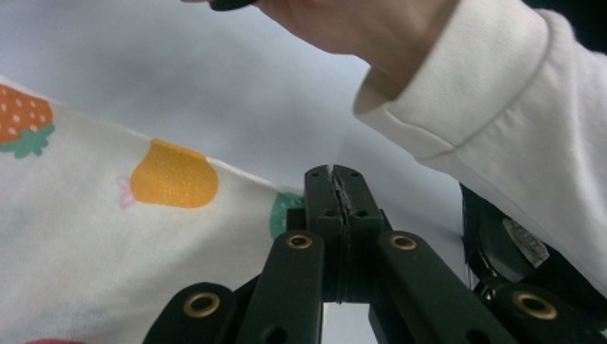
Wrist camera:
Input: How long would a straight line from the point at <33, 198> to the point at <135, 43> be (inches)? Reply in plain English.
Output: The point at <135, 43> lies at a distance from the point at <33, 198> of about 4.2 in.
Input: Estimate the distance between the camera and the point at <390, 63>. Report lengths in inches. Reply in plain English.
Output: From the viewpoint of this photo, the point at <390, 63> is 5.7 in away.
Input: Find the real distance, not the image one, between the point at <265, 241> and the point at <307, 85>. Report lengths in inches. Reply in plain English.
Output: The 3D distance between the point at <265, 241> and the point at <307, 85> comes to 5.5 in.
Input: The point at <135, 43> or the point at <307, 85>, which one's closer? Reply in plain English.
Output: Of the point at <307, 85> and the point at <135, 43>, nearest the camera position is the point at <135, 43>.
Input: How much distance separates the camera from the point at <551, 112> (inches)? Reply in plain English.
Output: The distance between the lens and the point at <551, 112> is 5.0 in.
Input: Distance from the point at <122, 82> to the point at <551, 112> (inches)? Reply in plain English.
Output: Taking depth into account, the point at <551, 112> and the point at <122, 82> are 8.0 in apart.
